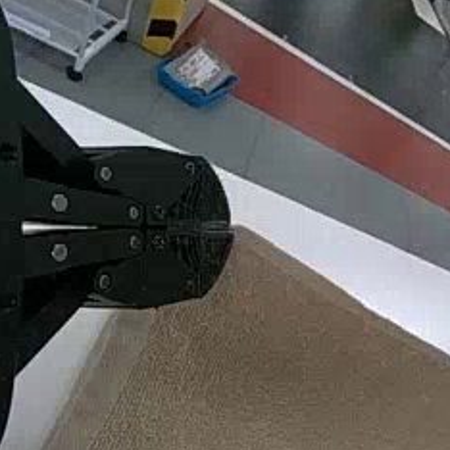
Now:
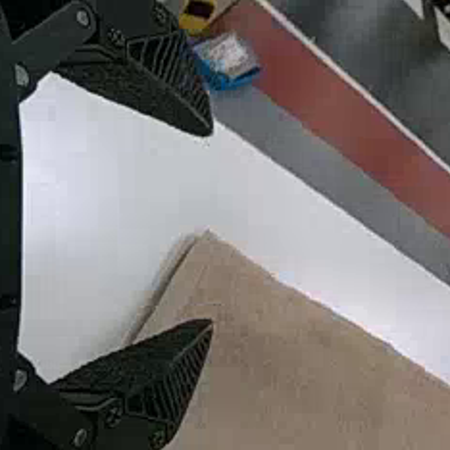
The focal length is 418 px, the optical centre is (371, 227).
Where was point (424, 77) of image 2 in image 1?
[405, 56]
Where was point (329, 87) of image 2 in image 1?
[310, 83]
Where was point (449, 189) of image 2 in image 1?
[449, 164]
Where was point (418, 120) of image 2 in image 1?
[406, 100]
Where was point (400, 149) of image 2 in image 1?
[393, 132]
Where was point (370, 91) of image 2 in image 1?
[351, 80]
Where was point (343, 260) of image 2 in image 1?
[322, 269]
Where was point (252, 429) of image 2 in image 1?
out of view
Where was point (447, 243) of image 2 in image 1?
out of view
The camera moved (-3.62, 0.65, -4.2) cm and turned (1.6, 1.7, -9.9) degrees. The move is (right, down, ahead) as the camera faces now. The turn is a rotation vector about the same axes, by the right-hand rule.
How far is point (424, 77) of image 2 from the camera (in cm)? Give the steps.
Same point in image 1: (405, 56)
Lens distortion: small
Without the rotation = (405, 56) rotated by (-1.6, -1.7, 9.9) degrees = (420, 77)
Shift in x = 420 − 424 = -4 px, too small to triangulate
Depth by eye ≈ 435.7 cm
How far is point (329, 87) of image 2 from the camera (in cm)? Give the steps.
Same point in image 1: (310, 83)
Lens distortion: small
Without the rotation = (310, 83) rotated by (-1.6, -1.7, 9.9) degrees = (323, 86)
Shift in x = 323 − 329 = -6 px, too small to triangulate
Depth by eye ≈ 260.7 cm
